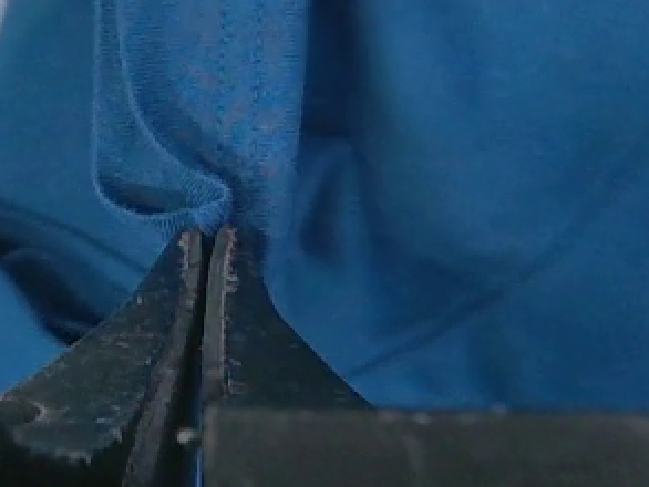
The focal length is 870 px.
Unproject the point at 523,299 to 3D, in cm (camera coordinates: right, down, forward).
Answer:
(4.2, 1.2, 19.4)

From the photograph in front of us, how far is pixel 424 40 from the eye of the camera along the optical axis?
181 millimetres

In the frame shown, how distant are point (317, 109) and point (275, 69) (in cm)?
3.7

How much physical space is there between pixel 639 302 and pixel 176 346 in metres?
0.123

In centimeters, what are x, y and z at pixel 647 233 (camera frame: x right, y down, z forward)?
(6.6, -0.3, 18.6)

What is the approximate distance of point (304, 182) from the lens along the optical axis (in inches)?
7.59

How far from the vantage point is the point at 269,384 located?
8.6 centimetres

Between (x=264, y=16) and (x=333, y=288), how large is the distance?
6.9 cm

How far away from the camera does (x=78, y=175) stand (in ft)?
0.684

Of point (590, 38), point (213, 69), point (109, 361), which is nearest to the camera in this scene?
point (109, 361)

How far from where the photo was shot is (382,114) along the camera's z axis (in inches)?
7.34

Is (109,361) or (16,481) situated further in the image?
(109,361)

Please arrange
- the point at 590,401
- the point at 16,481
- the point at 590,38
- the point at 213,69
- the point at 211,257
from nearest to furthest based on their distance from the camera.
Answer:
the point at 16,481
the point at 211,257
the point at 213,69
the point at 590,38
the point at 590,401

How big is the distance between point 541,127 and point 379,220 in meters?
0.039

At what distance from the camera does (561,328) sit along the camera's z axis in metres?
0.194

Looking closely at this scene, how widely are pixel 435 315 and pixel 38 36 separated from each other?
4.48 inches

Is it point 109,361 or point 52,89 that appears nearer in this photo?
point 109,361

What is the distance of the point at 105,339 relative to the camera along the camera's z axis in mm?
97

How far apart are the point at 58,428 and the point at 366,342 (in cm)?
13.5

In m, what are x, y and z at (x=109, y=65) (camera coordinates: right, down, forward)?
(-0.042, -0.035, 0.164)

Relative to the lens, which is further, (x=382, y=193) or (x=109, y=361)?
(x=382, y=193)

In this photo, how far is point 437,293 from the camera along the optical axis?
7.78 inches

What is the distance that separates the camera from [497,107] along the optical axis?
7.18 inches
